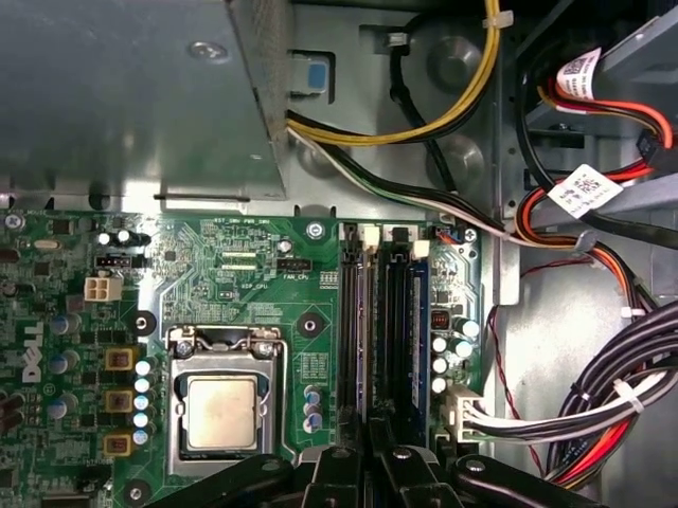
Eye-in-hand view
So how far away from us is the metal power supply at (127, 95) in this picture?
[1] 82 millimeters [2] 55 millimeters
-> [1]
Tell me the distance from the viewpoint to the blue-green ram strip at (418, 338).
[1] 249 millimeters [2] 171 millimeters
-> [2]
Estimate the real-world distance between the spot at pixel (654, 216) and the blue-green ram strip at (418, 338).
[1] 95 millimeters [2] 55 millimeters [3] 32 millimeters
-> [1]
